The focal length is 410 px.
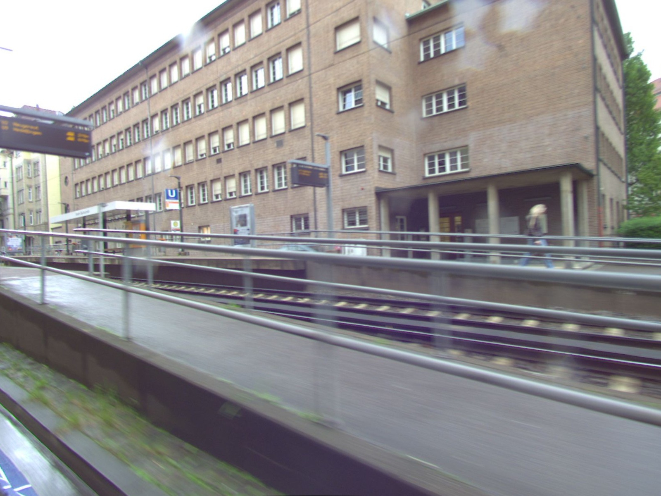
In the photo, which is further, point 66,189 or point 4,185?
point 4,185

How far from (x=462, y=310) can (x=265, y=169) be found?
66.4ft

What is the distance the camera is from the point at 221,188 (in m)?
29.6

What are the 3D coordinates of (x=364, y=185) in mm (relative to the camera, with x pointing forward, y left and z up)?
(21841, -1760, 3219)

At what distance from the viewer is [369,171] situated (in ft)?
70.9

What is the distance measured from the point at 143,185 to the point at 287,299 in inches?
1191

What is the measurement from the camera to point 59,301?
549 centimetres

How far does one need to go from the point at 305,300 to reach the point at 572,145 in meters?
15.9

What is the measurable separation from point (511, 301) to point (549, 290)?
2.62ft

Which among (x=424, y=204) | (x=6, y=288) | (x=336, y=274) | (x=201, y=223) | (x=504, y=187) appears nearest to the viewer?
(x=6, y=288)

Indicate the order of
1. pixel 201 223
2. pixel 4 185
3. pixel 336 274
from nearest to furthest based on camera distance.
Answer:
pixel 336 274 → pixel 201 223 → pixel 4 185

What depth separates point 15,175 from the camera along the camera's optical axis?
59951 millimetres

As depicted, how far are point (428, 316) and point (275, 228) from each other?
59.6 ft

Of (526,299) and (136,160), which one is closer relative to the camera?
(526,299)

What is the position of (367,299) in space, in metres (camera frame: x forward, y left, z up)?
(10.58, -0.93, -1.28)

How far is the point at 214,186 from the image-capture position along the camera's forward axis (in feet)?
100

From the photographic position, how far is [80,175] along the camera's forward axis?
46.5 m

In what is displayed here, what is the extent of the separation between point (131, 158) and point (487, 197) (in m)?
32.2

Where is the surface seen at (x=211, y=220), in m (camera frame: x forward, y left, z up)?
(30.55, 8.90, 1.95)

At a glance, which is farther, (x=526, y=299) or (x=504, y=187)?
(x=504, y=187)

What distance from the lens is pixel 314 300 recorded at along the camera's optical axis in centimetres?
1161

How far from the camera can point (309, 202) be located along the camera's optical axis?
24270mm

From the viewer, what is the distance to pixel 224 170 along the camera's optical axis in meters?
29.4
